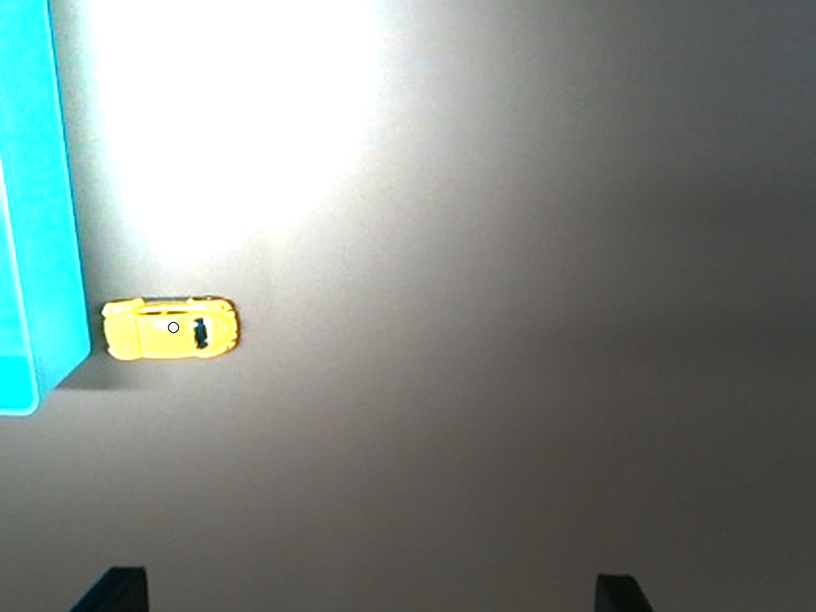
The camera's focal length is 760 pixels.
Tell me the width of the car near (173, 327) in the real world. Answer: Best guess: 4.6 centimetres.
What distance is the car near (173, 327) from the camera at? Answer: 58.8 centimetres.
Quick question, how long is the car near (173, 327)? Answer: I'd guess 10.7 centimetres.
